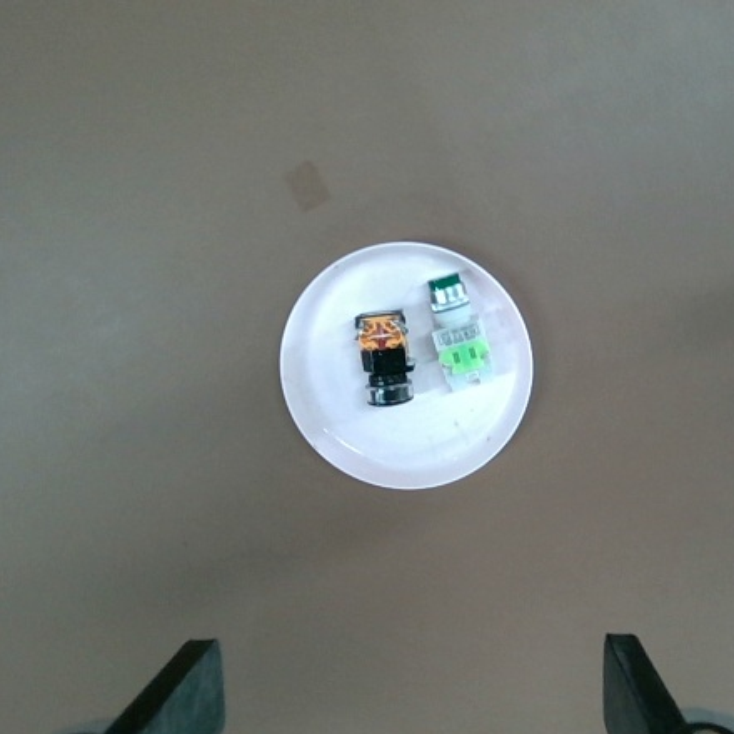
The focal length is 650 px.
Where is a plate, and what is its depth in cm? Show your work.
Position in the image: (431, 441)
Endpoints: (281, 365), (531, 365)
Span in pixels = 531 - 281 = 250 px
Real span ≈ 18.5 cm
Distance from the camera = focal length * real span / span in pixels = 650 * 18.5 / 250 = 48.1 cm
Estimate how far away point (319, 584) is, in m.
0.536
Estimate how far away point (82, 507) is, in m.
0.513
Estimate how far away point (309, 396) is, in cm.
48.9
